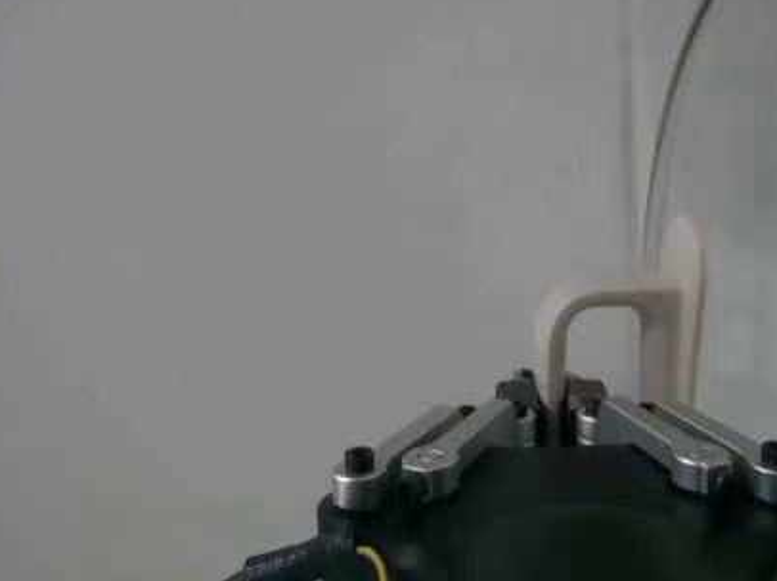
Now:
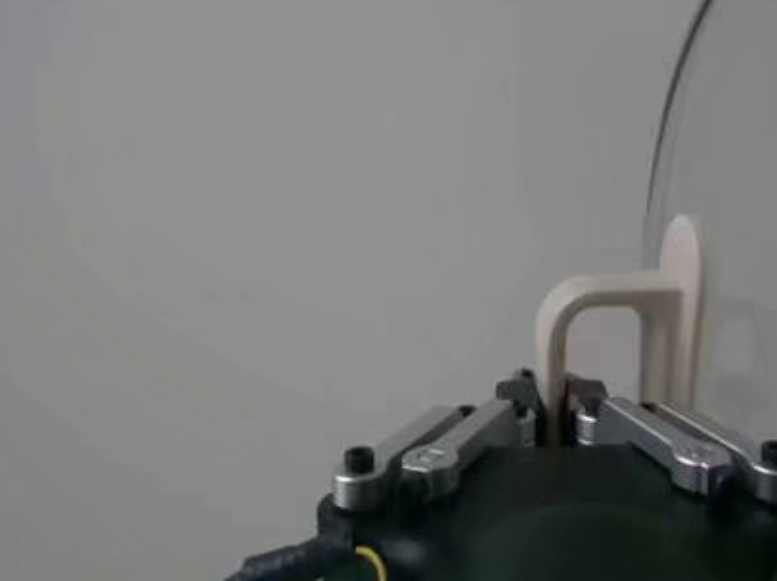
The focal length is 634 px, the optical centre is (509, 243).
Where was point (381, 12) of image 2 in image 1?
out of view
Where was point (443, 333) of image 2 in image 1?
[58, 226]
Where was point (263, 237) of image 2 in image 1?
out of view
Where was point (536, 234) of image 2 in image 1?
[144, 105]
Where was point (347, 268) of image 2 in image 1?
out of view
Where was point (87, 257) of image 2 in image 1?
out of view
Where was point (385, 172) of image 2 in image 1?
out of view
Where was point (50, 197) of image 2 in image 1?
out of view
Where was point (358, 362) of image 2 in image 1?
out of view
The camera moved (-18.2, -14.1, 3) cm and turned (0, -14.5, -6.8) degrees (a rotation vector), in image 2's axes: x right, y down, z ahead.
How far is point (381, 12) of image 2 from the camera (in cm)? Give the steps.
Match in image 1: out of view, so can't triangulate
Depth by eye ≈ 56.9 cm
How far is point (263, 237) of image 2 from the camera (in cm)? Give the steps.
Match in image 1: out of view, so can't triangulate
Depth by eye ≈ 63.0 cm
